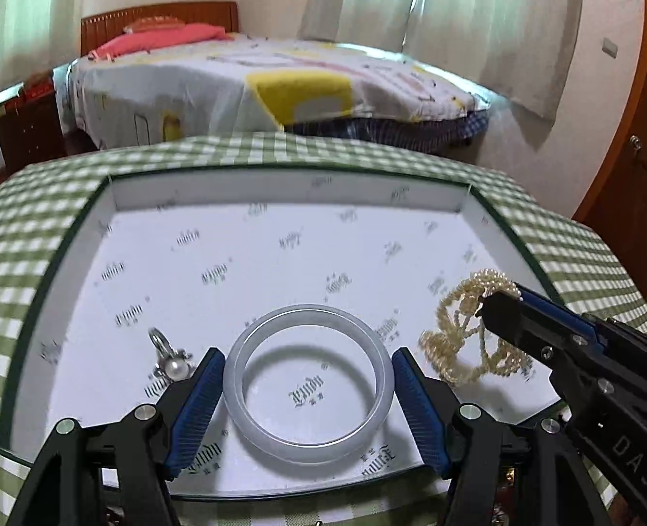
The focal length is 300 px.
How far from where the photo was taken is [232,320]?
0.155 m

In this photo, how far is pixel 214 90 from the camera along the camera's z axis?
37.6 cm

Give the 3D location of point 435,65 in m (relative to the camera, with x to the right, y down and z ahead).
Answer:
(0.614, -1.070, 1.260)

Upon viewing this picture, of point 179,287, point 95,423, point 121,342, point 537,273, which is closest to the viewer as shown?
point 95,423

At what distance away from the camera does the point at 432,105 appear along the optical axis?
2.678 feet

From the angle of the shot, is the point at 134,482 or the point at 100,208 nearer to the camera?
the point at 134,482

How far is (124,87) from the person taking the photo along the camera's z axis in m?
0.571

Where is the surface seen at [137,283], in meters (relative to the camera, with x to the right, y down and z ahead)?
(-0.116, 0.012, 0.159)

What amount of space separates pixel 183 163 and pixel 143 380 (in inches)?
9.48

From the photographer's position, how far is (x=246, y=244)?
0.199m

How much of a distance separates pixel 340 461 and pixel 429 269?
0.149m

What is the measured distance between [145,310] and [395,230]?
0.193m

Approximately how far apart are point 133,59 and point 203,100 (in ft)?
2.924

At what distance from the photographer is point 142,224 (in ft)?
0.647

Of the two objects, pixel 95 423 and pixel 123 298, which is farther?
pixel 123 298

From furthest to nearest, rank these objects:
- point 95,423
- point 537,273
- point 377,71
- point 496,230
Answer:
1. point 377,71
2. point 496,230
3. point 537,273
4. point 95,423

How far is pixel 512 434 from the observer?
6.4 cm

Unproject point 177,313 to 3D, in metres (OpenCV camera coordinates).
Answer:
(-0.082, 0.028, 0.151)

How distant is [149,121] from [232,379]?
66.5 cm

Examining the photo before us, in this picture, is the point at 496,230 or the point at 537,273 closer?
the point at 537,273

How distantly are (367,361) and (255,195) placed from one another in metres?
0.155

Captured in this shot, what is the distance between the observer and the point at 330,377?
14.1 cm

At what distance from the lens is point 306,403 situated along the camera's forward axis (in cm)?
12.9
